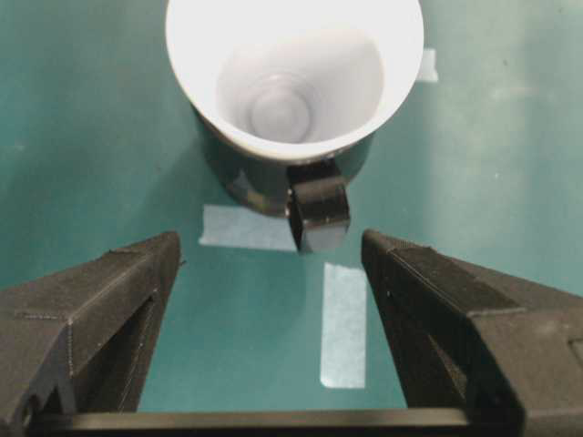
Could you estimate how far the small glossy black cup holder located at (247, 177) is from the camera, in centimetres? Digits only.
25.5
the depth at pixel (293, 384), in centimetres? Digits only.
22.9
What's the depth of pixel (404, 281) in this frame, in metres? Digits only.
0.116
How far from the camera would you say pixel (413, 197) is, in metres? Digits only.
0.256
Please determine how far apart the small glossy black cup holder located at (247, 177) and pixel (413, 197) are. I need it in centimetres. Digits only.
7.4
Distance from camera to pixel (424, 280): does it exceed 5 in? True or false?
false
